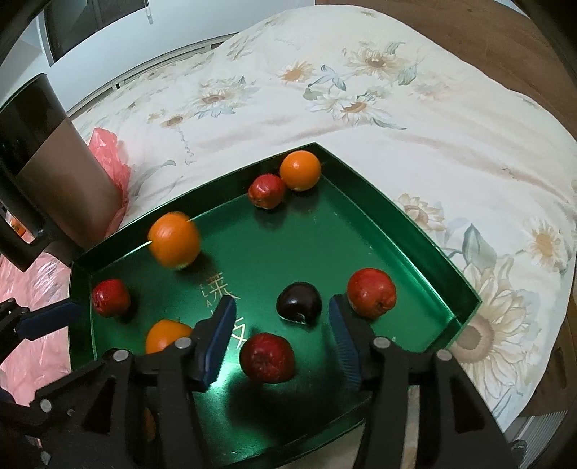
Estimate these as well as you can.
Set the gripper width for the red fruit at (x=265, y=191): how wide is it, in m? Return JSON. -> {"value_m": 0.034}
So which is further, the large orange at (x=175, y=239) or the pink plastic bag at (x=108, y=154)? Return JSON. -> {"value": "pink plastic bag"}
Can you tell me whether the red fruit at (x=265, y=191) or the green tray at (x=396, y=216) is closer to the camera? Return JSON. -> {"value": "green tray"}
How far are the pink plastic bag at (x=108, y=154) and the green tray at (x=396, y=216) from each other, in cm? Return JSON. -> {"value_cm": 39.9}
